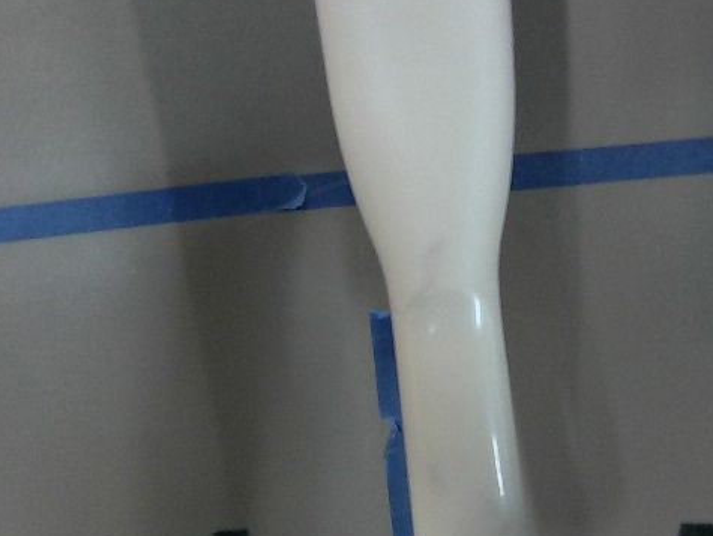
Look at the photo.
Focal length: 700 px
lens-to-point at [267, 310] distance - 8.2 inches.
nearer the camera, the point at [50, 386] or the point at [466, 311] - The point at [466, 311].
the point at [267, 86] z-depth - 7.6 inches.
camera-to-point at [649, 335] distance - 7.8 inches.
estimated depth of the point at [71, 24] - 7.7 inches.
